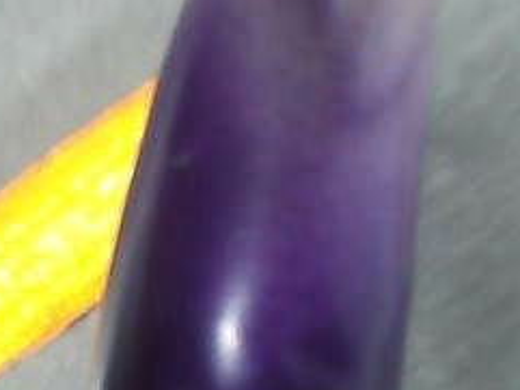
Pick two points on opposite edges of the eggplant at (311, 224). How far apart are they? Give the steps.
True size ≈ 3.1 cm
Edges: (125, 210), (415, 233)
Size in the image = √((415 − 125)² + (233 − 210)²) = 291 px
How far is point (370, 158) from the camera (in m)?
0.097
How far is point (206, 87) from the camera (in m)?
0.098
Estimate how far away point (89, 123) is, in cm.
32.2
